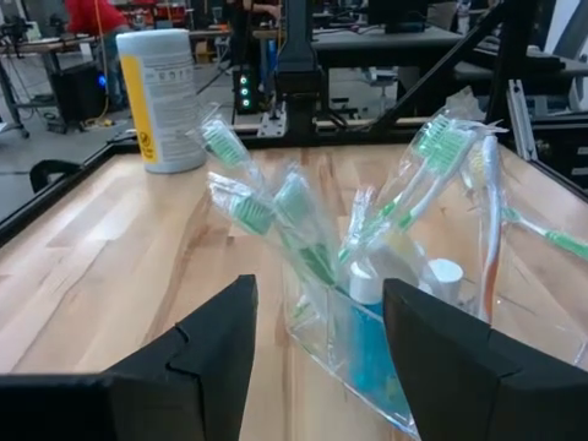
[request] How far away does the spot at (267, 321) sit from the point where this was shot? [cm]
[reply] About 28.4 centimeters from the camera.
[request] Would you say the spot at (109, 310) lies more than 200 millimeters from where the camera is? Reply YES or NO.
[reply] YES
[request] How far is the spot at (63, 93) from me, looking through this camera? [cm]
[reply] It's about 318.8 centimeters away.
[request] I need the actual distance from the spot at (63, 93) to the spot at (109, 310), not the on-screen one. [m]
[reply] Straight line: 3.555 meters.
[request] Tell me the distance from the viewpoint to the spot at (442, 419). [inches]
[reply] The depth is 3.0 inches.
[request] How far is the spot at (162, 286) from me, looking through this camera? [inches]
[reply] Roughly 12.6 inches.
